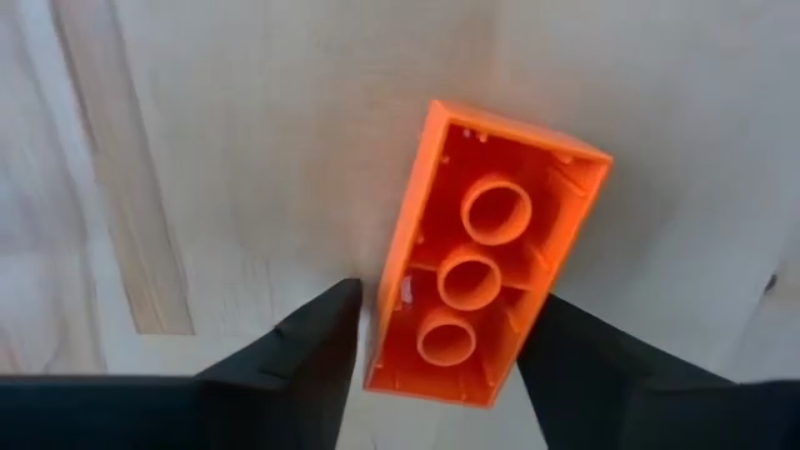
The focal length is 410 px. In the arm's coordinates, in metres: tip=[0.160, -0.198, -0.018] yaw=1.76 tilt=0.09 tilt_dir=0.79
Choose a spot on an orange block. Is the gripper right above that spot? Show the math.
Orange block: pixel (481, 255)
Spot straight below the gripper: (440, 299)
Gap right in the image: about 0.004 m
Gap up in the image: about 0.026 m
Image right, in the arm's axes = (cos(yaw), sin(yaw)) = (cos(1.76), sin(1.76)) = (-0.188, 0.982)
Image up, in the arm's axes = (-sin(yaw), cos(yaw)) = (-0.982, -0.188)
Move = gap right * image right + gap up * image up = 0.004 * (-0.188, 0.982) + 0.026 * (-0.982, -0.188) = (-0.026, -0.001) m
Target = tip + move = (0.160, -0.198) + (-0.026, -0.001) = (0.134, -0.199) m
Length of the move = sqrt((-0.026)^2 + (-0.001)^2) = 0.026 m
Lined up (within 0.02 m)? 0.026 >= 0.02, so no
